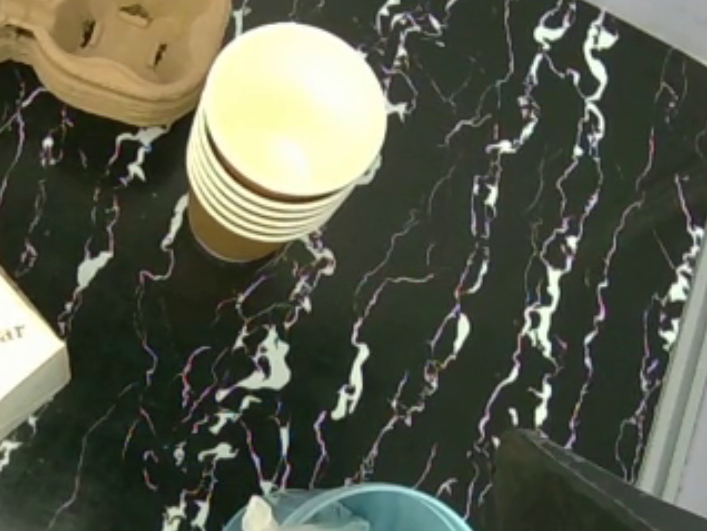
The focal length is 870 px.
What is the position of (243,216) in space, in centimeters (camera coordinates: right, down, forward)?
(-5.6, -2.4, 43.6)

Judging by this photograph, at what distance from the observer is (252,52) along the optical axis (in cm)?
42.0

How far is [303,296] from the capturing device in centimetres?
55.9

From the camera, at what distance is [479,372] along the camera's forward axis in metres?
0.583

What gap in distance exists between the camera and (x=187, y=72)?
49.9 cm

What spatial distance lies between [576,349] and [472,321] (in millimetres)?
78

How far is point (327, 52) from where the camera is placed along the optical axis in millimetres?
434

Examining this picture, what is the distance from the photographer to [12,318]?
1.275ft

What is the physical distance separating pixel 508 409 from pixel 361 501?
21.2cm

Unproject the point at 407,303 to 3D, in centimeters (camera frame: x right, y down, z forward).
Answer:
(3.5, 2.5, 58.0)

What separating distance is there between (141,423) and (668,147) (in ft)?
1.429

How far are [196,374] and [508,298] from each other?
0.717ft

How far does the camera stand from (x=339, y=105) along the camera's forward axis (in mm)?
428

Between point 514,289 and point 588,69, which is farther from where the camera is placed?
point 588,69

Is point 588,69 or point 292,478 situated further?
point 588,69

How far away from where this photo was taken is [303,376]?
0.545m

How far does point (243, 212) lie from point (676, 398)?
1.173 feet

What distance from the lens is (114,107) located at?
49.1 centimetres

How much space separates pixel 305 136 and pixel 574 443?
0.301m

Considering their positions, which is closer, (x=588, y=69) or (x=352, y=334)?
(x=352, y=334)

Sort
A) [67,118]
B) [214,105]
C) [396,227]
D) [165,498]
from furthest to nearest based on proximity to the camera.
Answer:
[396,227]
[67,118]
[165,498]
[214,105]

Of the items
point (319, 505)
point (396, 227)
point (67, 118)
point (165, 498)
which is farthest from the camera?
point (396, 227)

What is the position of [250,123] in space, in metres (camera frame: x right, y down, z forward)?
(-0.049, -0.066, 0.410)
